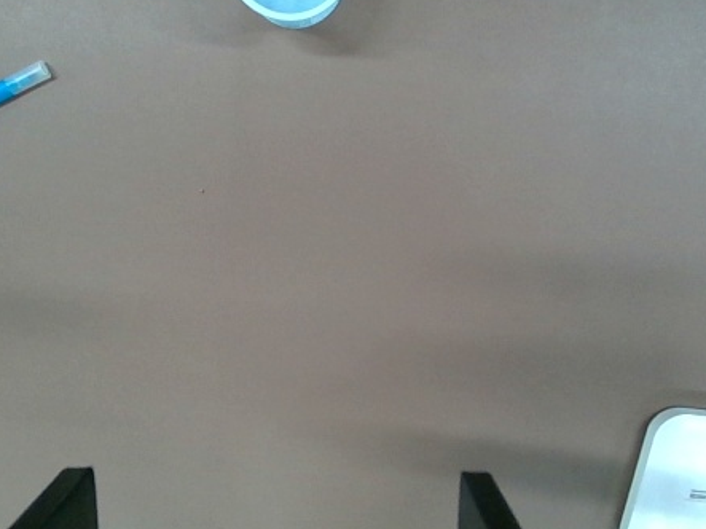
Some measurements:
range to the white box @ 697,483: 24.3 in.
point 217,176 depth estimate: 21.2 in.
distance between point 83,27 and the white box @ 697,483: 27.9 in.
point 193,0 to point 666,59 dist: 15.6 in.
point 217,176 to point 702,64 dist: 16.6 in.
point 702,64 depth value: 20.7 in.
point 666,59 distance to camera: 20.6 in.
